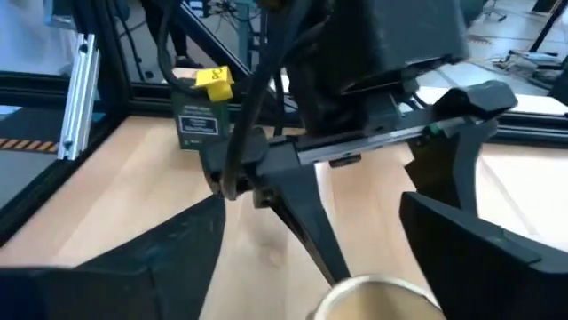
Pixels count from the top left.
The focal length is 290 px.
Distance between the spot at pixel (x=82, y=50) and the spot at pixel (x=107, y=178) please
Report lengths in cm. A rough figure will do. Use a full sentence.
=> A straight line from the spot at pixel (x=82, y=50) to the spot at pixel (x=107, y=178) would be 16 centimeters long.
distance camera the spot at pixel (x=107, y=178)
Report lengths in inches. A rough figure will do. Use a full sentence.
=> Looking through the camera, the spot at pixel (x=107, y=178) is about 12 inches away.
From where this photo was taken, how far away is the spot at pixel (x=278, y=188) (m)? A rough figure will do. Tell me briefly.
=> The depth of the spot at pixel (x=278, y=188) is 0.14 meters.
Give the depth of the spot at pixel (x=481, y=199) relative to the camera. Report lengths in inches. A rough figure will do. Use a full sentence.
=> From the lens, the spot at pixel (x=481, y=199) is about 12 inches away.
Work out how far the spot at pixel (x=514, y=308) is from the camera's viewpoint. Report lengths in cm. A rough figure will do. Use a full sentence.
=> Looking through the camera, the spot at pixel (x=514, y=308) is about 6 centimeters away.
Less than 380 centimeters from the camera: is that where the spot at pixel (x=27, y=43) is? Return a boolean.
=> true
